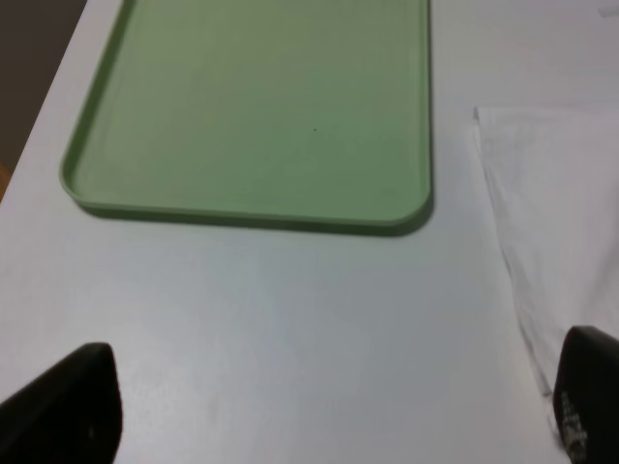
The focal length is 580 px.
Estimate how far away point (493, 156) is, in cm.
38.9
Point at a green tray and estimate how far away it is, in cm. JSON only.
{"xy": [265, 113], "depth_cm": 40.6}
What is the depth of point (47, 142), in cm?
40.5
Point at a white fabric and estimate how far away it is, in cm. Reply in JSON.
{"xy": [548, 159], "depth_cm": 38.5}
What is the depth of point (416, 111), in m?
0.406
